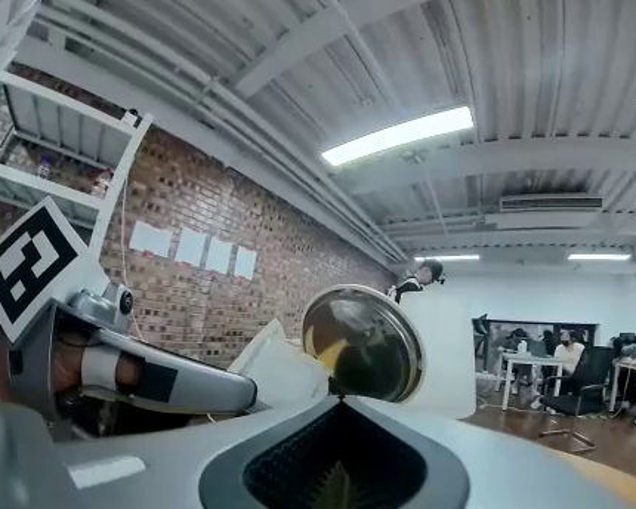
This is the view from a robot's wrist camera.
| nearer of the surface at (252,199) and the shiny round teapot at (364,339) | The shiny round teapot at (364,339) |
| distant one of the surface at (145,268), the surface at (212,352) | The surface at (212,352) |
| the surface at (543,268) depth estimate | 3.0 m |
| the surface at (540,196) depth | 2.0 m |
